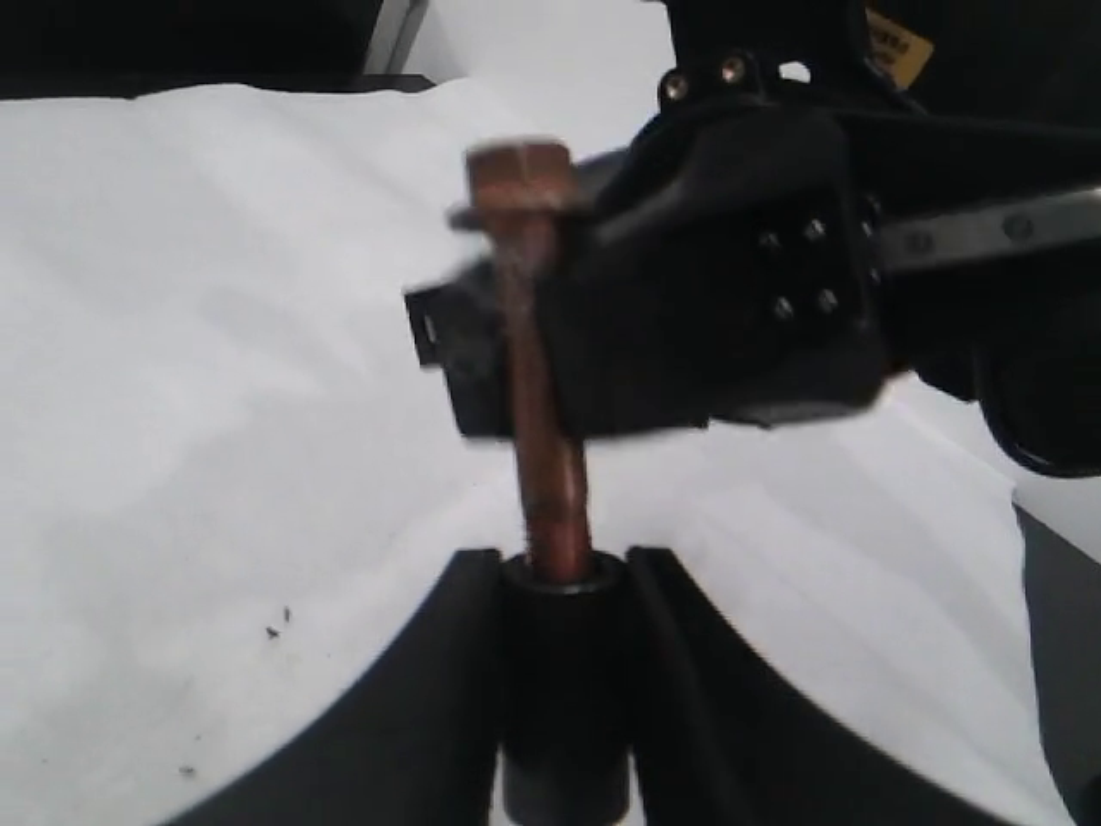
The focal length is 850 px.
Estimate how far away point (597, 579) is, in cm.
10.7
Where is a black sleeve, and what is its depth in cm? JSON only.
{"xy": [559, 706], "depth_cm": 10.5}
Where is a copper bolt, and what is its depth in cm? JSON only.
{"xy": [537, 381], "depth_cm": 10.6}
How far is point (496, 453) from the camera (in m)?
0.394
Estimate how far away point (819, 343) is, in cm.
12.9
